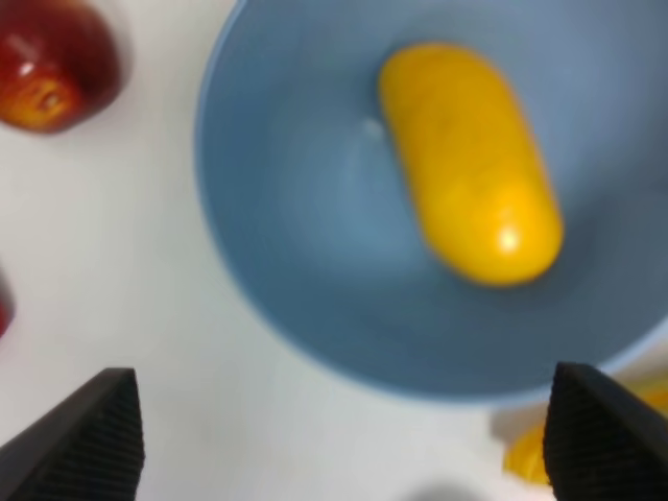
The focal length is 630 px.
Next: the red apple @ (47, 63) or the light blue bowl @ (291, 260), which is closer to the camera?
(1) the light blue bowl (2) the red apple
1
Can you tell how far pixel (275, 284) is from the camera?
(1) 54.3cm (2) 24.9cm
2
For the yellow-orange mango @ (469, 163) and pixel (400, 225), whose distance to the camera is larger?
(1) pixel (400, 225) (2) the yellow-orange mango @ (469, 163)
1
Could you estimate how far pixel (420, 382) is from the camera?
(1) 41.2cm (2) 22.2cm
2
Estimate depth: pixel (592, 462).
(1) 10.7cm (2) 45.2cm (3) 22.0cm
1
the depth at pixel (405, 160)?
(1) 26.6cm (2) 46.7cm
1
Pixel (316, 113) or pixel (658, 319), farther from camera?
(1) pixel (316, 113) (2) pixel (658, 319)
1
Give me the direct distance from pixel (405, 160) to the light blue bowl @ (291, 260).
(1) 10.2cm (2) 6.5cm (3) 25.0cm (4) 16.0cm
2
